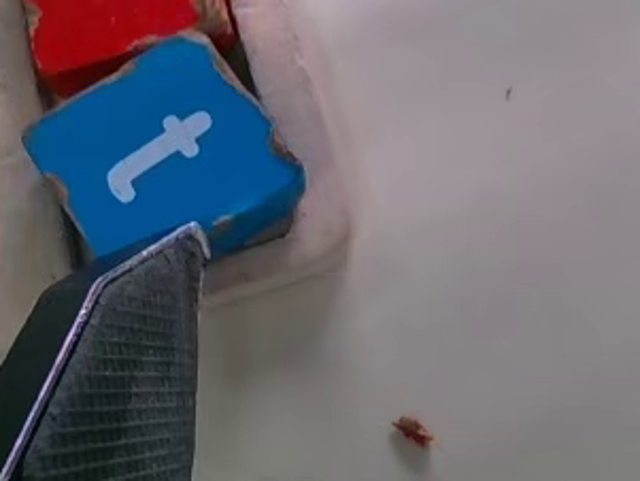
Is the 60 millimeters opening of the gripper too small for the blue tile @ (164, 147)?
no

Assuming the pale matt wooden tray @ (1, 222) stays put, should the blue tile @ (164, 147) be carried down or up in the picture to reach it?
down

Horizontally in the image, is the pale matt wooden tray @ (1, 222) on the left or the right of the blue tile @ (164, 147)?
left

